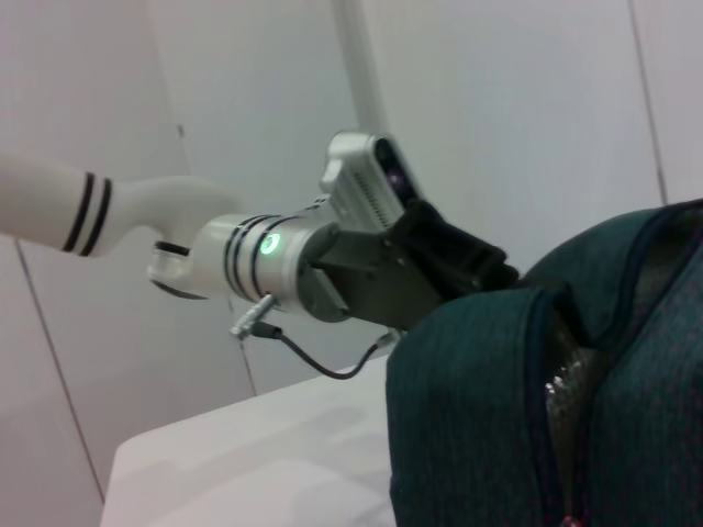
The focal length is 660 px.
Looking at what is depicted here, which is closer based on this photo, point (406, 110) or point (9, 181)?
point (9, 181)

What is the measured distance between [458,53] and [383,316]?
721 millimetres

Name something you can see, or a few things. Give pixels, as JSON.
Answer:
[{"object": "bag", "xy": [493, 418]}]

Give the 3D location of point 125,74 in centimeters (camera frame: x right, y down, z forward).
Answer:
(-48.0, -39.6, 138.2)

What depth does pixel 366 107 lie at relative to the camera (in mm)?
1416

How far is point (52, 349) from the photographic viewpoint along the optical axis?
4.815ft

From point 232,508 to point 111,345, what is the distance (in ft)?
3.54

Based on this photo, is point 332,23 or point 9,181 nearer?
point 9,181

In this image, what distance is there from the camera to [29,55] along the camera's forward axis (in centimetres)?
134.2

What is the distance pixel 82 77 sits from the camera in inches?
53.91

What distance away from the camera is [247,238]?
38.8 centimetres

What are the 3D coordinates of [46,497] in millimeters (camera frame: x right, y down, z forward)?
(-704, 524, 1515)

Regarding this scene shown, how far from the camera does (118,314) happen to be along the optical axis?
1491 millimetres

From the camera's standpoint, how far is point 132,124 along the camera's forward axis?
1407 millimetres

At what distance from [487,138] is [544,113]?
157 millimetres

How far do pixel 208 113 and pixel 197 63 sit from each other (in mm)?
102

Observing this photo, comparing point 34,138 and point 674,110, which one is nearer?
point 674,110

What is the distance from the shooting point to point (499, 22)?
827mm
